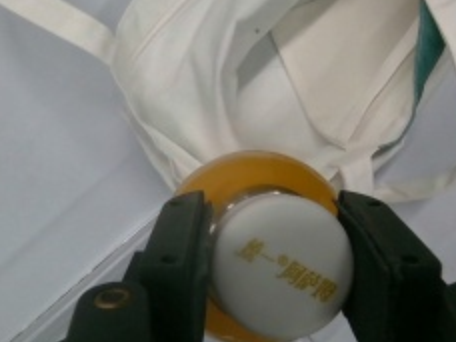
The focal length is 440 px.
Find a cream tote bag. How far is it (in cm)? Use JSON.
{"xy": [361, 21], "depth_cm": 38.8}
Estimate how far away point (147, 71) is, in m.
0.345
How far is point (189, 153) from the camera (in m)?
0.319
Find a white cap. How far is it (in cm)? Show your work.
Location: (281, 255)
Edge pixels: (274, 338), (290, 195)
Size in pixels = √((290 − 274)² + (338 − 195)²) = 144 px
True size ≈ 3.0 cm
Distance from the camera = focal length × true size ÷ size in pixels = 440 × 3.0 ÷ 144 = 9.2 cm
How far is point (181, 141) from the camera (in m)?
0.317
